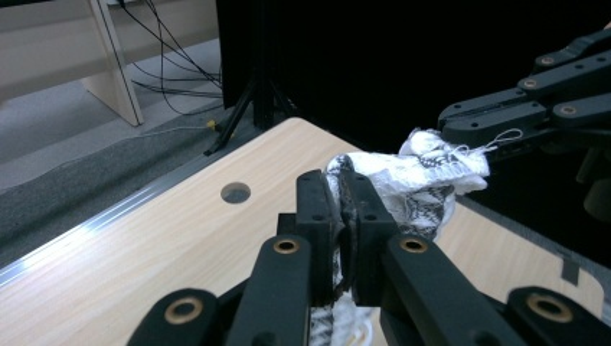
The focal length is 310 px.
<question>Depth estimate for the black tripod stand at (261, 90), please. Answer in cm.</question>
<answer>150.3 cm</answer>
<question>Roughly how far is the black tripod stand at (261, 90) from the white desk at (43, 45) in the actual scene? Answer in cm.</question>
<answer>83.9 cm</answer>
